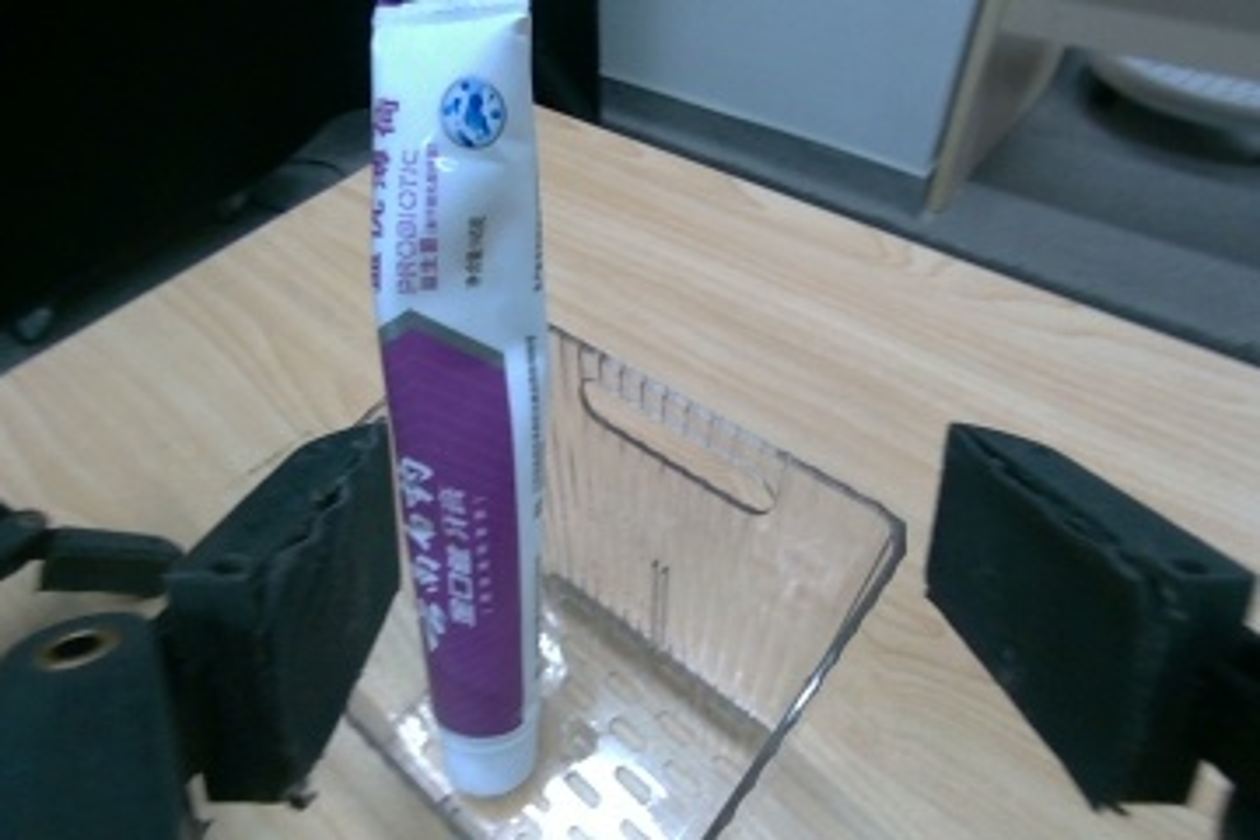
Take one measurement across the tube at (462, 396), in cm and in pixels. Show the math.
Physical size ≈ 3.4 cm
Endpoints: (385, 401), (539, 393)
Size in the image = sqrt((539 - 385)^2 + (401 - 393)^2) = 154 px
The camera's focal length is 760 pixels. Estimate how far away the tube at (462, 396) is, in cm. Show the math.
Distance from the camera = focal length * physical size / size in the image = 760 * 3.4 / 154 = 16.8 cm
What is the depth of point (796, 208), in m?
0.400
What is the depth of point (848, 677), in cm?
23.7
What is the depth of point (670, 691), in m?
0.235
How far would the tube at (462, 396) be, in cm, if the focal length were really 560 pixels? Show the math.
Distance from the camera = focal length * physical size / size in the image = 560 * 3.4 / 154 = 12.4 cm
